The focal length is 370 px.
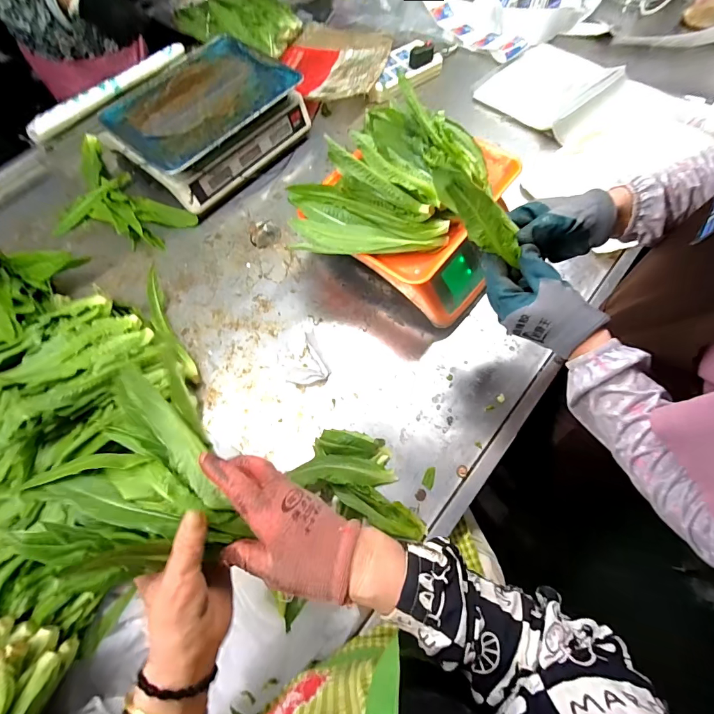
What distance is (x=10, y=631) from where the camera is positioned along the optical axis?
40.6 cm

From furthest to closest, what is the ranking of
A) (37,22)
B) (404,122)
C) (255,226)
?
1. (37,22)
2. (255,226)
3. (404,122)

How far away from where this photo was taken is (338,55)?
0.884 m

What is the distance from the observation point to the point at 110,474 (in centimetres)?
34.0

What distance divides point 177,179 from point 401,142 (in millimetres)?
393

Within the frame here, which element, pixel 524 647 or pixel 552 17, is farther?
pixel 552 17

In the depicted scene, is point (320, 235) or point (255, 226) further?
point (255, 226)

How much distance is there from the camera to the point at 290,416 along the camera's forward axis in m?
0.565

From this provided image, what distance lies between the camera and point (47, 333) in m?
0.525

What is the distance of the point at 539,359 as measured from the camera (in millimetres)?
584

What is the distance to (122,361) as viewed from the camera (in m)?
0.492

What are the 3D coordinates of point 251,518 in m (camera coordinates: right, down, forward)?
(-0.084, 0.129, 0.300)

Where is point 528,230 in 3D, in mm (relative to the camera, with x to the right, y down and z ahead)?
(186, -138, 406)

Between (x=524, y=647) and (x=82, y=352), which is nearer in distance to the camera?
(x=524, y=647)

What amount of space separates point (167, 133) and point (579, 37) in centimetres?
95.3

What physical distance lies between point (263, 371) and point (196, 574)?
1.094ft

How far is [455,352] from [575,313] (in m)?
0.235

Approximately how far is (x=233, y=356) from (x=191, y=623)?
1.269 ft

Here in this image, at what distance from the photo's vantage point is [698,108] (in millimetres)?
758

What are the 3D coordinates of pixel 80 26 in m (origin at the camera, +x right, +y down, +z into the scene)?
(-0.658, -0.788, 0.891)

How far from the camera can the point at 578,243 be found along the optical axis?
434 millimetres

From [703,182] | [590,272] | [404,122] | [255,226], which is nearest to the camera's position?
[703,182]

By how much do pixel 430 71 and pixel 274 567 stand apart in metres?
0.977
